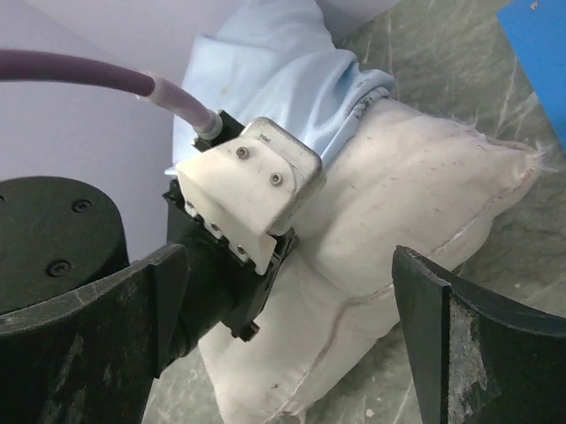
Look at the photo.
i need the depth for the point at (414, 292)
No need to be exact.
Answer: About 12 centimeters.
Give me the depth of the point at (155, 135). No need to be exact.
Answer: About 92 centimeters.
Am I right that the point at (196, 324) is closer to the camera than the point at (77, 317), or not?
Answer: No.
Judging by depth only, is the point at (360, 382) nearer to the viewer than the point at (523, 174)?
Answer: No.
What distance is there between the point at (360, 382) and the point at (414, 292)? No need to be exact.
Answer: About 28 centimeters.
what is distance between the point at (77, 317) and the point at (523, 174)
No need to be exact.
Answer: About 21 centimeters.
